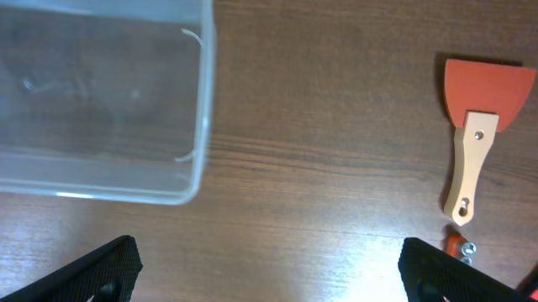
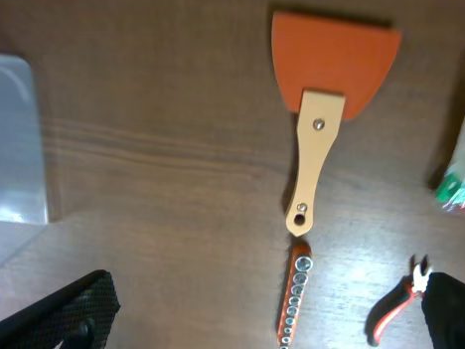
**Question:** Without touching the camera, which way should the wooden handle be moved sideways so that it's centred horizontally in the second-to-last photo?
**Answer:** left

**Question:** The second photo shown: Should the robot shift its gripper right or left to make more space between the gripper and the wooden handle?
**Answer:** left

